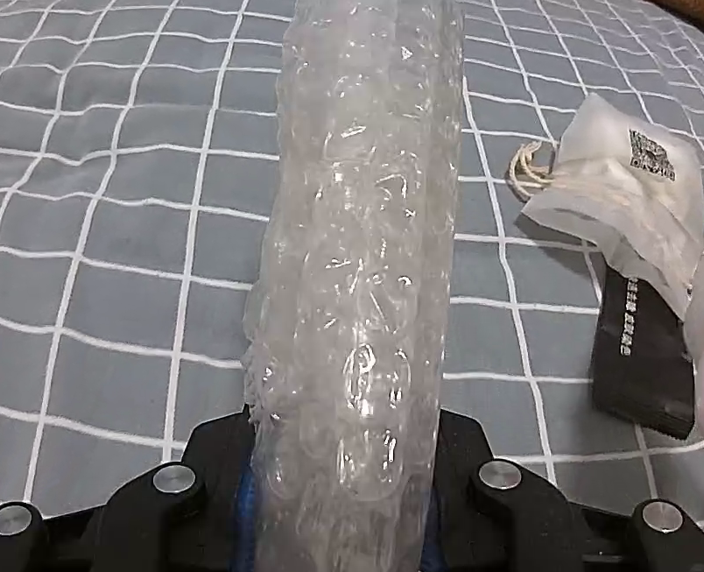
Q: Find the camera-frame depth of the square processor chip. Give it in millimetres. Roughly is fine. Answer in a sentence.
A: I'd need a view that shows the square processor chip, and this one doesn't.
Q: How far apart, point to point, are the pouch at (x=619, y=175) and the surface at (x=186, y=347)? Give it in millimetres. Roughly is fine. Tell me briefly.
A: About 219 millimetres apart.
